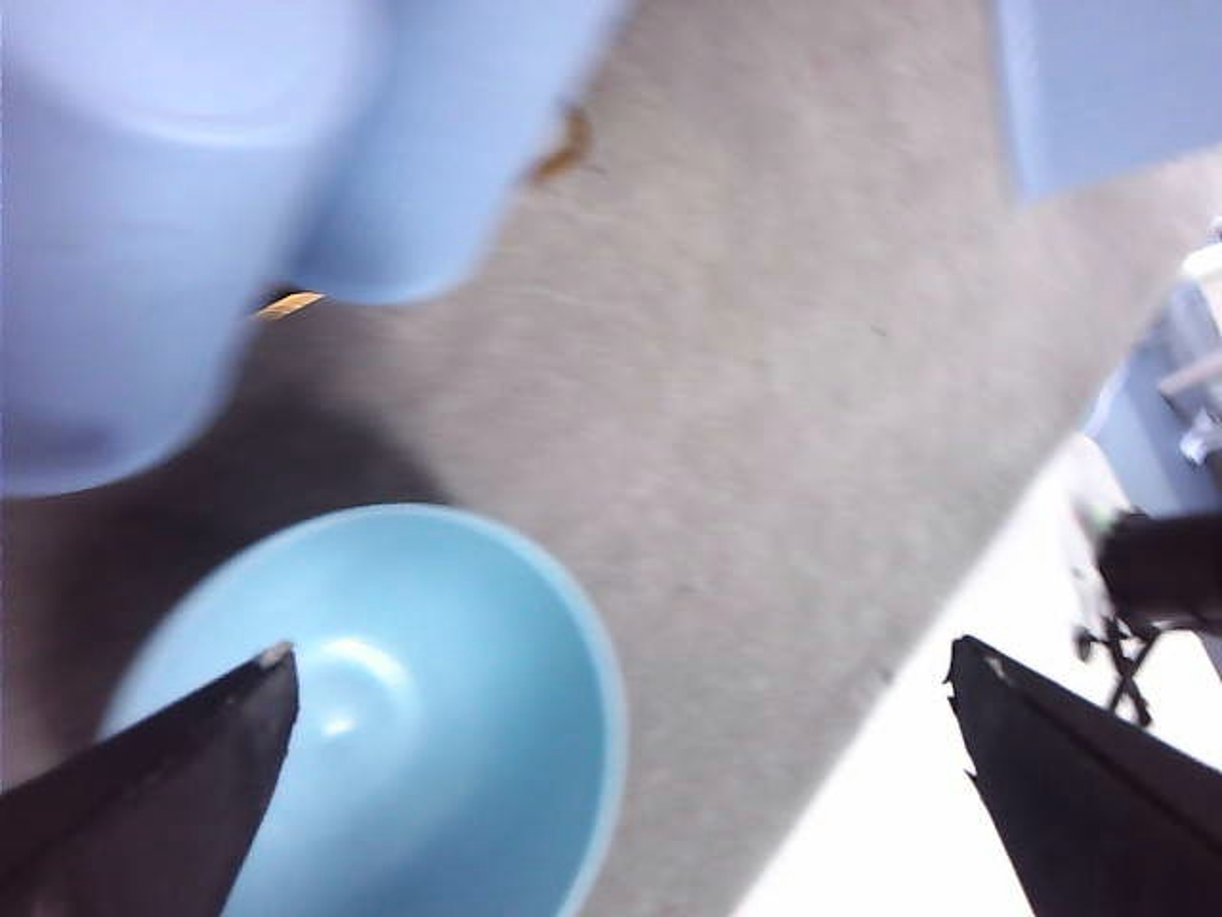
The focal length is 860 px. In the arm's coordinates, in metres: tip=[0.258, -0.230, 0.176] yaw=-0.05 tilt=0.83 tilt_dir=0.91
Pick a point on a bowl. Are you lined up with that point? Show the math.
Bowl: at (430, 734)
Where the gripper would land, going straight down: (349, 697)
Gap right in the picture ≈ 0.024 m
Gap up in the picture ≈ -0.010 m
Picture right, in the arm's axes = (cos(yaw), sin(yaw)) = (cos(-0.05), sin(-0.05)) = (0.999, -0.050)
Picture up, in the arm's axes = (-sin(yaw), cos(yaw)) = (0.050, 0.999)
Move = gap right · picture right + gap up · picture up = 0.024 · (0.999, -0.050) + (-0.010) · (0.050, 0.999) = (0.023, -0.011) m
Goal = tip + move = (0.258, -0.230) + (0.023, -0.011) = (0.281, -0.241) m
Distance to move = √(0.023² + (-0.011)²) = 0.025 m
Lined up (within 0.02 m)? 0.025 ≥ 0.02, so no
